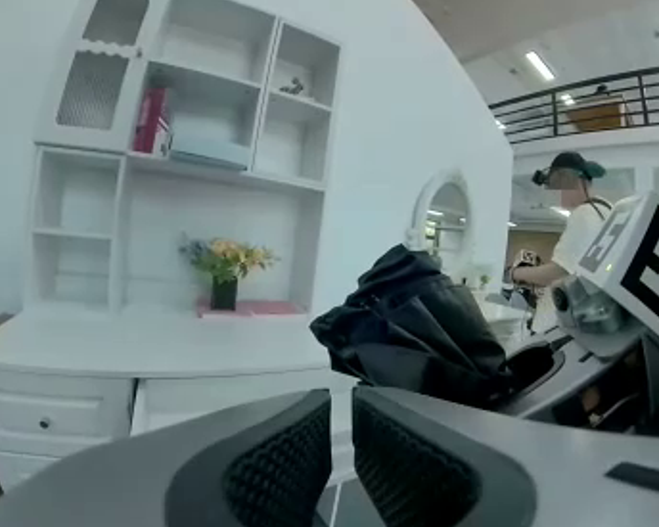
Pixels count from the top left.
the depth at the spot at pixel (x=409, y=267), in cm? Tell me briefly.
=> It's roughly 17 cm from the lens.
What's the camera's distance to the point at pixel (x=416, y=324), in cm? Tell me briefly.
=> Around 15 cm.
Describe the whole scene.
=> Two black, textured gripper fingers point toward a white desk and shelving unit, where a vase of flowers stands near some pink flat items. A crumpled black bag or cloth sits to the right of the desk. Further right, a person in a dark cap and a light shirt stands near some equipment, with a railed upper level behind.
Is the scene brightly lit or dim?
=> Brightly lit
